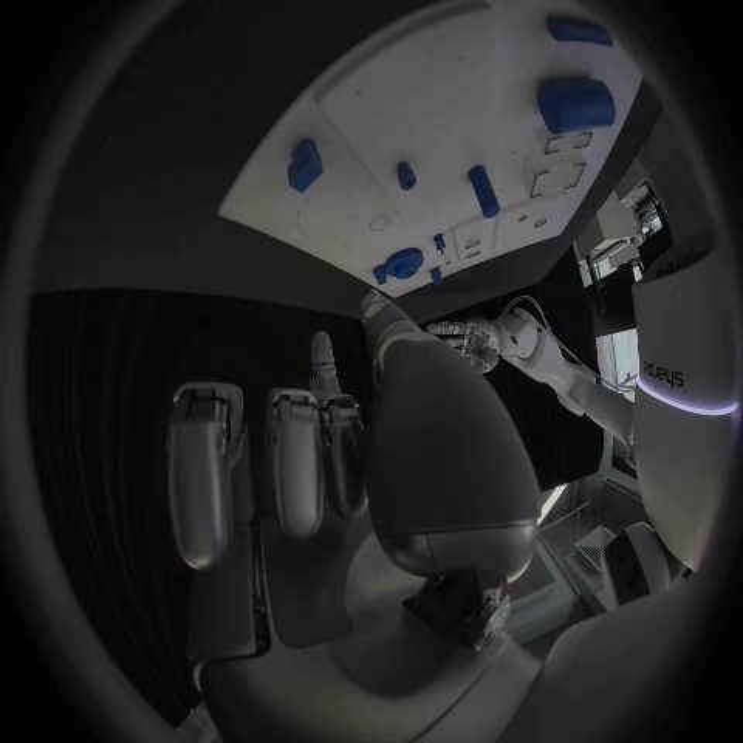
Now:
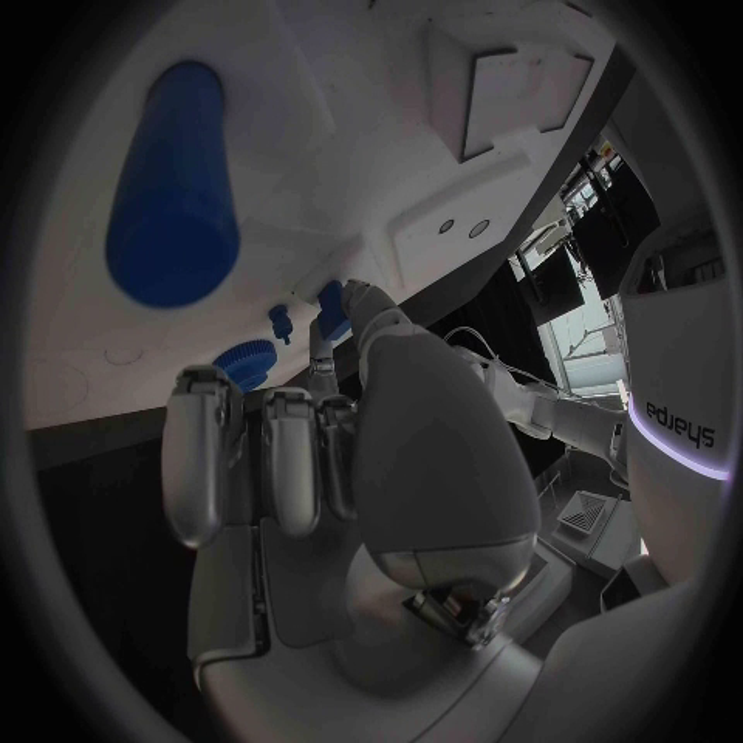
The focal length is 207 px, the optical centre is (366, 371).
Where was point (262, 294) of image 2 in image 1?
[440, 225]
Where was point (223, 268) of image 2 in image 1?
[494, 215]
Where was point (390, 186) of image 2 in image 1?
[502, 197]
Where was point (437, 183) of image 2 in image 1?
[520, 199]
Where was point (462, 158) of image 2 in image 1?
[529, 197]
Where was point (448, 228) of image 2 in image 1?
[523, 219]
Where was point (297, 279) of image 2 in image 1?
[455, 224]
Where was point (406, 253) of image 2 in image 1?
[501, 226]
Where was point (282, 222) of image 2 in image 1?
[465, 200]
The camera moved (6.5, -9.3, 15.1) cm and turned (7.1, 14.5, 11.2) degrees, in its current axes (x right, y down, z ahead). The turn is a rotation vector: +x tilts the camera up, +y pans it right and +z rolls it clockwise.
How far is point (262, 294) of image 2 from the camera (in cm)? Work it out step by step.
Same point in image 1: (440, 225)
Lens distortion: too large to triangulate
Depth ≈ 10.9 cm
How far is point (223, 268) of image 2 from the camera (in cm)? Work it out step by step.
Same point in image 1: (494, 215)
Lens distortion: too large to triangulate
Depth ≈ 2.0 cm
